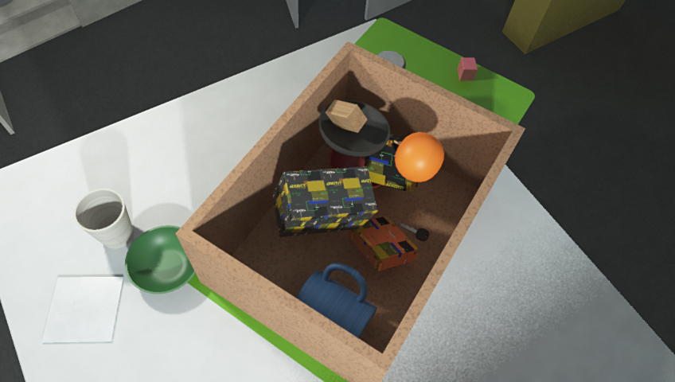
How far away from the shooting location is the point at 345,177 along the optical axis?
726mm

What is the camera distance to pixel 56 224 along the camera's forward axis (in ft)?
2.715

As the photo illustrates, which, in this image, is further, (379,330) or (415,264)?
(415,264)

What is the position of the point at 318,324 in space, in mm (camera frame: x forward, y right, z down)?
(595, -21, 151)

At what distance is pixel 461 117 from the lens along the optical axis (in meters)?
0.786

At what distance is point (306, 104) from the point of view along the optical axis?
76.4cm

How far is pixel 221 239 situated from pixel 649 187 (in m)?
1.680

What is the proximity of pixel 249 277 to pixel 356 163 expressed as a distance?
1.139 feet

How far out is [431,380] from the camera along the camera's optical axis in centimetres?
73.5

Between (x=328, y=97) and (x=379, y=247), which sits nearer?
(x=379, y=247)

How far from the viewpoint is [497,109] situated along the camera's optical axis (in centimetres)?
98.6

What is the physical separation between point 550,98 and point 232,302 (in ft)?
5.531

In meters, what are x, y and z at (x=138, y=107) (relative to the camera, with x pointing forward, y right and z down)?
(1.919, -0.730, -0.304)

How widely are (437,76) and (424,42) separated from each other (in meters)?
0.093

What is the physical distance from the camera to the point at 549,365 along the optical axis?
0.752 m

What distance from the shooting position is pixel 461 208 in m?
0.872
